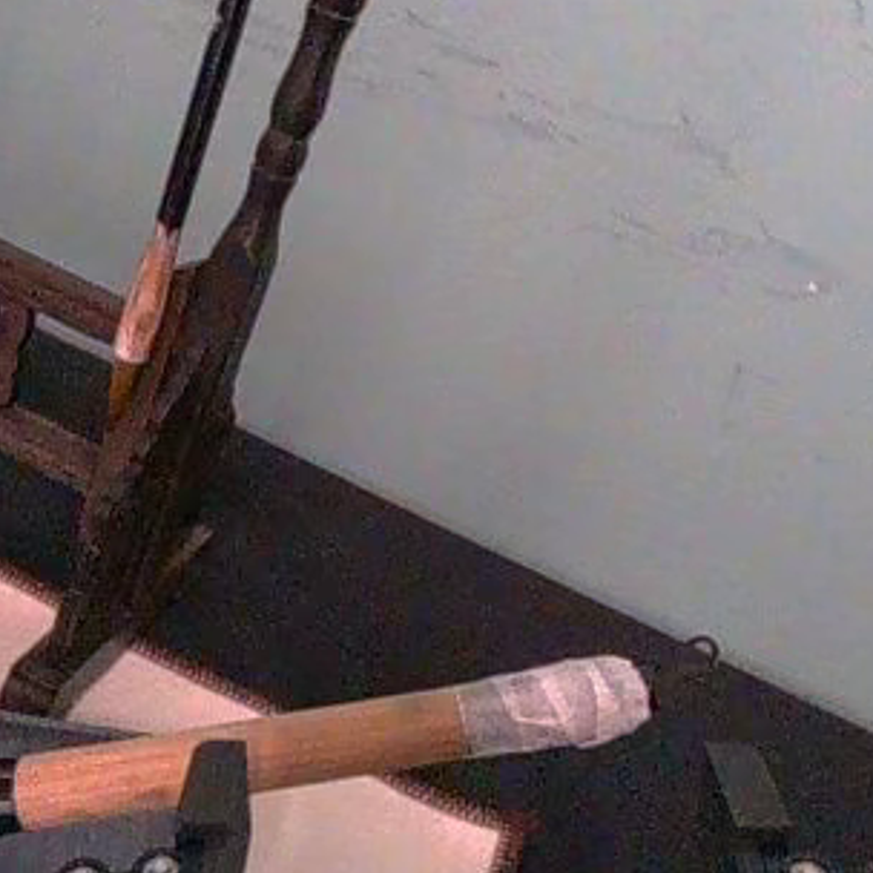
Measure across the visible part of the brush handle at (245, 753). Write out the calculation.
Physical span ≈ 11.4 cm
Edge pixels: (15, 789), (648, 692)
Span in pixels = sqrt((648 - 15)^2 + (789 - 692)^2) = 640 px
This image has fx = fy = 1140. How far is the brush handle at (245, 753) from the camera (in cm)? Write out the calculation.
Depth = focal length * physical span / span in pixels = 1140 * 11.4 / 640 = 20.3 cm
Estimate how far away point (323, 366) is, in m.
0.480
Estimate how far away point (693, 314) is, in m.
0.430
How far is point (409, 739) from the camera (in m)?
0.203
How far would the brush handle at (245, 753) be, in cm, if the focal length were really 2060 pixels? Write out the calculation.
Depth = focal length * physical span / span in pixels = 2060 * 11.4 / 640 = 36.7 cm
